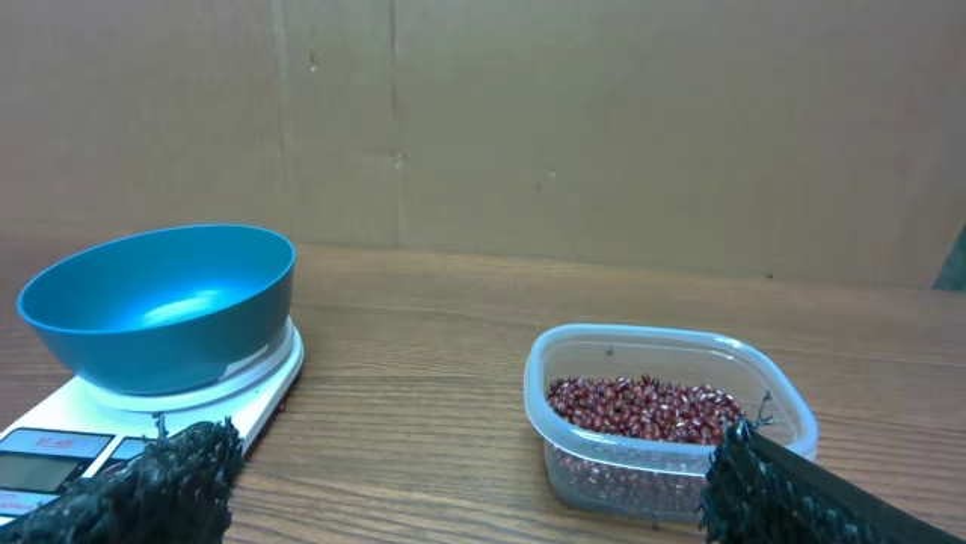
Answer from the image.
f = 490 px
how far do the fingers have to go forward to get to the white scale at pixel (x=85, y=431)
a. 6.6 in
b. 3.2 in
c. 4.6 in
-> a
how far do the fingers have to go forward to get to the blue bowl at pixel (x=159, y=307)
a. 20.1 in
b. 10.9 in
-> b
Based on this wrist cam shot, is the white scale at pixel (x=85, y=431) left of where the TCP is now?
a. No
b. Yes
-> b
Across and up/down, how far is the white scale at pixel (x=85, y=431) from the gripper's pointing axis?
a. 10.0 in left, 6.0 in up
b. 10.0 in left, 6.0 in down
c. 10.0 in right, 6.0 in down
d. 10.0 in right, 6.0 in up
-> b
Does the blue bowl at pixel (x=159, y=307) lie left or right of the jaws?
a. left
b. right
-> a
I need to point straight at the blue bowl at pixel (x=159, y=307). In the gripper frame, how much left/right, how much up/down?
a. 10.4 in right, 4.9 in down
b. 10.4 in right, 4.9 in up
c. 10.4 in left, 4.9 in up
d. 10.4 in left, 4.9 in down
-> d
